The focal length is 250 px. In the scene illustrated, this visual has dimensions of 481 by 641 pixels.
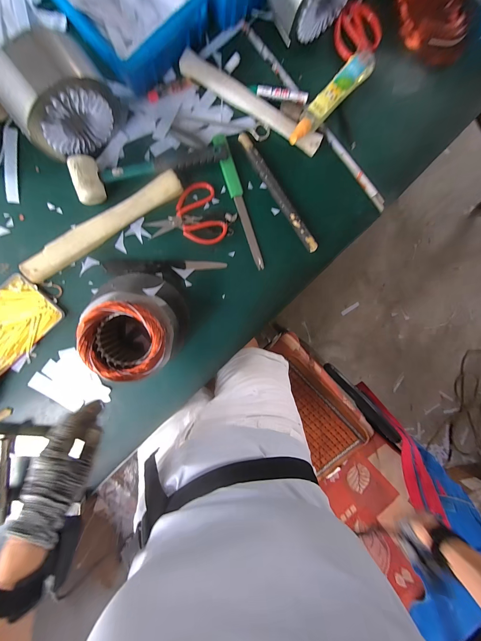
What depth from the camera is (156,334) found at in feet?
1.276

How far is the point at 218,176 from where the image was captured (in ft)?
1.658

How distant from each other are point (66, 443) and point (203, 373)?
284mm

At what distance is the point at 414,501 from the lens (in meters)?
0.616

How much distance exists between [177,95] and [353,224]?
1.413ft

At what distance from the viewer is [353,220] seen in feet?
1.761

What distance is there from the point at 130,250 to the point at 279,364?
418 millimetres

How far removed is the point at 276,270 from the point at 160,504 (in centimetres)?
44.8

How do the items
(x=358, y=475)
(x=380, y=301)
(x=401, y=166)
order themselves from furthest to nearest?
(x=380, y=301), (x=358, y=475), (x=401, y=166)

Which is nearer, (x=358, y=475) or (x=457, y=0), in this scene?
(x=457, y=0)

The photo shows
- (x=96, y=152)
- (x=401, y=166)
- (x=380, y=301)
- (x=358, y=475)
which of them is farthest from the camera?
(x=380, y=301)

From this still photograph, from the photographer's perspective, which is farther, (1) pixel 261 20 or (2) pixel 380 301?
(2) pixel 380 301

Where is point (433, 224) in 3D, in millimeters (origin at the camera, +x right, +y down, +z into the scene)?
(998, -494, 1294)

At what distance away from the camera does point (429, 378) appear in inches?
55.02

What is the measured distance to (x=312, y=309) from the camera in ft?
4.405

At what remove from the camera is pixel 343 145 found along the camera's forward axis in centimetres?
52.2

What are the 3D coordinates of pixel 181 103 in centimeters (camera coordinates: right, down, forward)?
(-11.4, -41.8, 48.3)

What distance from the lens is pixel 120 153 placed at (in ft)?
1.596

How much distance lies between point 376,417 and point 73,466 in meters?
0.717

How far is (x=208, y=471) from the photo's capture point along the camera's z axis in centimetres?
34.1

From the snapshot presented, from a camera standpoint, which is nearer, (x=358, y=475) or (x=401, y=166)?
(x=401, y=166)

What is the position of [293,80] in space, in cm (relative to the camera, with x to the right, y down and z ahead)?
(10.5, -47.7, 49.9)

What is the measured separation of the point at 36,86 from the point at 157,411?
570mm
